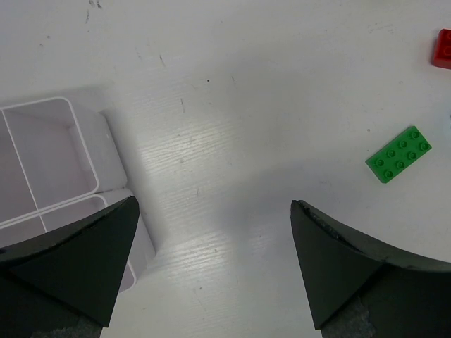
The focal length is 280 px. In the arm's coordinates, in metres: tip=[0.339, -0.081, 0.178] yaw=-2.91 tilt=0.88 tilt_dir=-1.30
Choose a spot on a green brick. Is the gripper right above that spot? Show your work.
Green brick: at (392, 160)
Spot straight below the gripper: (227, 186)
Error right in the image ≈ 0.182 m
Error up in the image ≈ 0.032 m
Image right, in the arm's axes = (cos(yaw), sin(yaw)) = (cos(-2.91), sin(-2.91)) = (-0.973, -0.230)
Image up, in the arm's axes = (-sin(yaw), cos(yaw)) = (0.230, -0.973)
Move = error right × image right + error up × image up = 0.182 × (-0.973, -0.230) + 0.032 × (0.230, -0.973) = (-0.170, -0.073) m
Goal = tip + move = (0.339, -0.081) + (-0.170, -0.073) = (0.169, -0.154) m
Length of the move = √((-0.170)² + (-0.073)²) = 0.185 m
Lined up (within 0.02 m)? 0.185 ≥ 0.02, so no
